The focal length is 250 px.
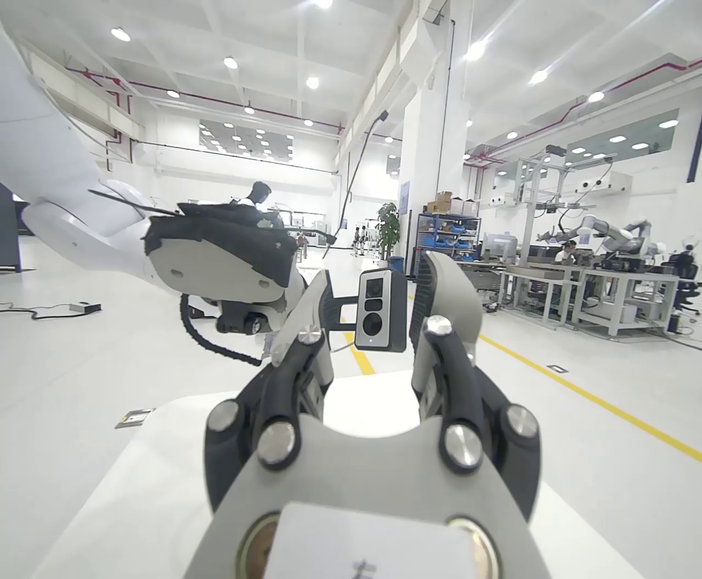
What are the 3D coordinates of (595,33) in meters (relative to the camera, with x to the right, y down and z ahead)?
(3.724, -3.976, 4.052)

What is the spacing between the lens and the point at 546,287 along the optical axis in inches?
142.34

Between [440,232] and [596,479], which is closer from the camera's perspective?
[596,479]

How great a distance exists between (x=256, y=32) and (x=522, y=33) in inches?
198.00

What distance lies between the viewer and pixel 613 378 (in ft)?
6.609

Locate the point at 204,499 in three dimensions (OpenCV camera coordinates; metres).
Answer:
(-0.218, 0.296, 0.317)

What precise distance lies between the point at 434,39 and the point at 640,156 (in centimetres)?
491.0

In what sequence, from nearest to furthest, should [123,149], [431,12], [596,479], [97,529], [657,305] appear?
[97,529]
[596,479]
[657,305]
[431,12]
[123,149]

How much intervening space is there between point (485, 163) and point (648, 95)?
310.3 cm

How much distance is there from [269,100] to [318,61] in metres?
2.169

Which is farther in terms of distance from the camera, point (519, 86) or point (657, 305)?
point (519, 86)

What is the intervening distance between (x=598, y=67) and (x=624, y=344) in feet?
17.242

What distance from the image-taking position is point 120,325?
7.622 feet

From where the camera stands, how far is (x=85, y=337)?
2055mm

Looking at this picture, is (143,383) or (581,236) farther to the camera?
(581,236)

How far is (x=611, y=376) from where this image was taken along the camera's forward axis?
2.045 metres

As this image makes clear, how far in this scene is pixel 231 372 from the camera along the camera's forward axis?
1.753 meters

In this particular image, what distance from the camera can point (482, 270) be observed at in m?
4.302

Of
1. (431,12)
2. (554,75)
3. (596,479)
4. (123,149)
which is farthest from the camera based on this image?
(123,149)

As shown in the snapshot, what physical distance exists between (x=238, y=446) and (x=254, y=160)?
8651 mm

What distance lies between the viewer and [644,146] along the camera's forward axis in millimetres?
5101

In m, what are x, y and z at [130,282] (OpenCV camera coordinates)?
(-3.698, 0.168, 3.743)

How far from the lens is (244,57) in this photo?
5.465 m
